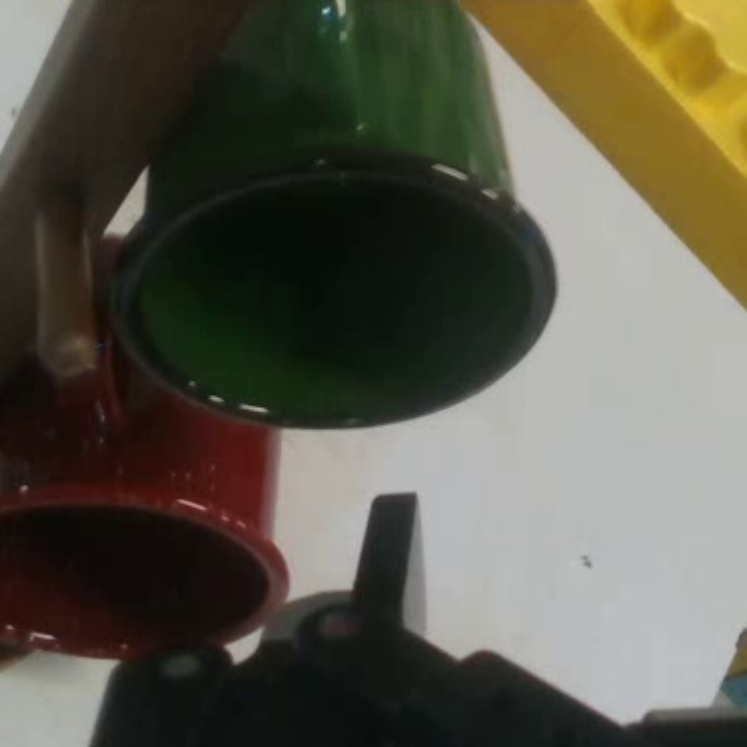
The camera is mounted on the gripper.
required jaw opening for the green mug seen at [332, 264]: 85mm
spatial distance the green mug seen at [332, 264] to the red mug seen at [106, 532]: 157mm
